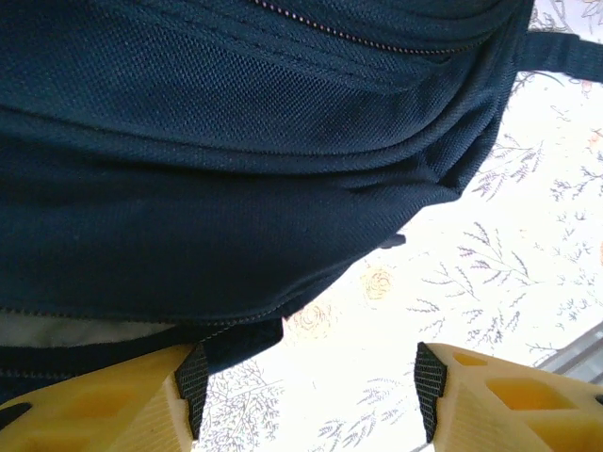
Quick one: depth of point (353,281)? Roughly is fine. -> About 0.20 m
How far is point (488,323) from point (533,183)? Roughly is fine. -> About 0.10 m
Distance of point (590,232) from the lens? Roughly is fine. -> About 0.27 m
